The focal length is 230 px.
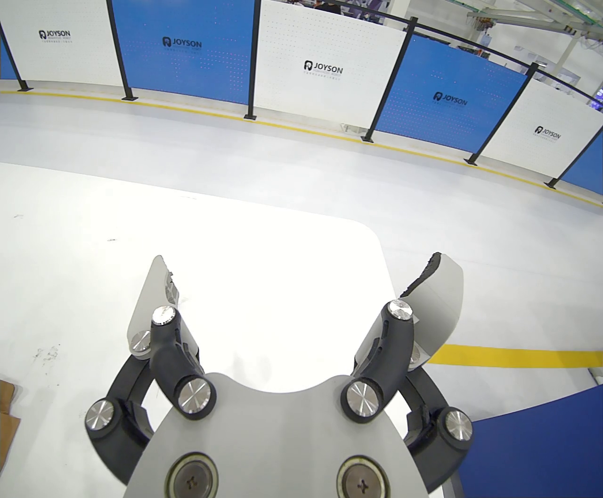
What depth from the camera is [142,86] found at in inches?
91.30

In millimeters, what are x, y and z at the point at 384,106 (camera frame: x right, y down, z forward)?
(1020, -1486, 2289)

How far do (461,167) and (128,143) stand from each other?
334.7 centimetres

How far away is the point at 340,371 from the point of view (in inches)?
10.09

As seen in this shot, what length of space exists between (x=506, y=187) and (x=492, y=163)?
0.474 metres

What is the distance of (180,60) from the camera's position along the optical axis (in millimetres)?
2129

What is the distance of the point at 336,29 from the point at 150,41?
5.711 feet

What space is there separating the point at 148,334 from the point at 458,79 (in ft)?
10.257

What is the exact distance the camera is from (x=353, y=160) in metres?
2.160

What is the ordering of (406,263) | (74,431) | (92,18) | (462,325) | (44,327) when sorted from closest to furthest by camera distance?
1. (74,431)
2. (44,327)
3. (462,325)
4. (406,263)
5. (92,18)

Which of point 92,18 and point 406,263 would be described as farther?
point 92,18

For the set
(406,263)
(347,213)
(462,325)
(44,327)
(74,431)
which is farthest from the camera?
(347,213)

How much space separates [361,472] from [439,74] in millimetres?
3028

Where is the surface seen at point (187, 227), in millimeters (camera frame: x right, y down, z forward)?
(-166, -33, 377)

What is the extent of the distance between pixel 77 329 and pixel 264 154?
6.370 ft

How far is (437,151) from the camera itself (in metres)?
2.571

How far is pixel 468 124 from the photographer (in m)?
2.303

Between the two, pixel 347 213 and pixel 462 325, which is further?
pixel 347 213

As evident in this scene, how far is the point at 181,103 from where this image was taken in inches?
95.11

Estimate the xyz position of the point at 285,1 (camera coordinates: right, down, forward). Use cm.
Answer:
(-1.0, -213.1, 179.7)

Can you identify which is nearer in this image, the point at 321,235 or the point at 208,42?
the point at 321,235

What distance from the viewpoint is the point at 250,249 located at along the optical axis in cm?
36.2
